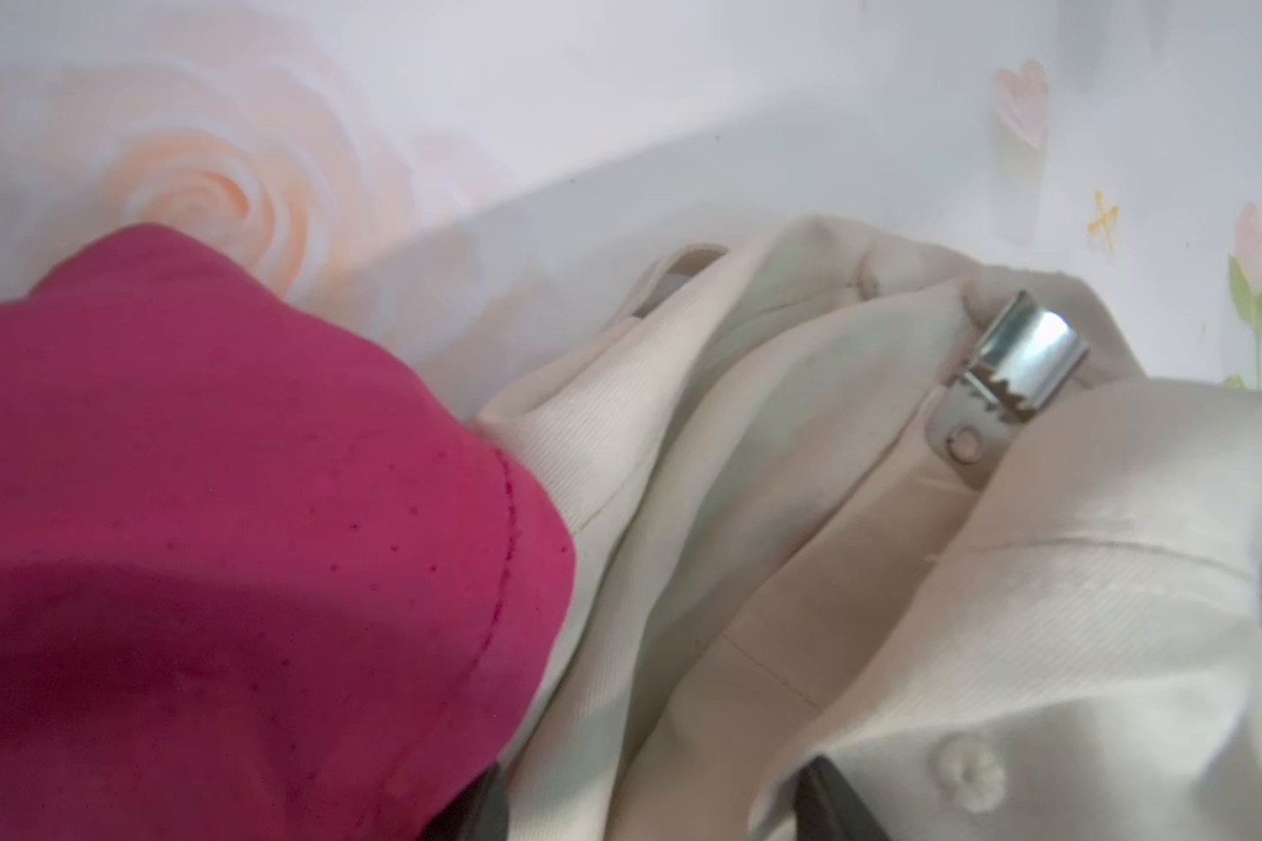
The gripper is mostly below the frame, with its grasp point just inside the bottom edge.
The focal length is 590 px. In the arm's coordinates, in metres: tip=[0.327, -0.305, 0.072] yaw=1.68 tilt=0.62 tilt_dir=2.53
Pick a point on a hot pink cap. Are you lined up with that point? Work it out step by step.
Hot pink cap: pixel (156, 589)
Going straight down, the gripper lands at: (621, 747)
Gap right in the picture ≈ -0.063 m
Gap up in the picture ≈ 0.036 m
Picture right, in the arm's axes = (cos(yaw), sin(yaw)) = (cos(1.68), sin(1.68)) = (-0.109, 0.994)
Picture up, in the arm's axes = (-sin(yaw), cos(yaw)) = (-0.994, -0.109)
Move = gap right × picture right + gap up × picture up = -0.063 × (-0.109, 0.994) + 0.036 × (-0.994, -0.109) = (-0.029, -0.067) m
Target = tip + move = (0.327, -0.305) + (-0.029, -0.067) = (0.298, -0.372) m
Distance to move = √((-0.029)² + (-0.067)²) = 0.073 m
Lined up (within 0.02 m)? 0.073 ≥ 0.02, so no
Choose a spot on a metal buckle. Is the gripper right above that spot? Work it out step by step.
Metal buckle: pixel (1016, 362)
Going straight down, the gripper lands at: (621, 747)
Gap right in the picture ≈ 0.074 m
Gap up in the picture ≈ 0.068 m
Picture right, in the arm's axes = (cos(yaw), sin(yaw)) = (cos(1.68), sin(1.68)) = (-0.109, 0.994)
Picture up, in the arm's axes = (-sin(yaw), cos(yaw)) = (-0.994, -0.109)
Move = gap right × picture right + gap up × picture up = 0.074 × (-0.109, 0.994) + 0.068 × (-0.994, -0.109) = (-0.076, 0.066) m
Target = tip + move = (0.327, -0.305) + (-0.076, 0.066) = (0.251, -0.239) m
Distance to move = √((-0.076)² + 0.066²) = 0.101 m
Lined up (within 0.02 m)? 0.101 ≥ 0.02, so no
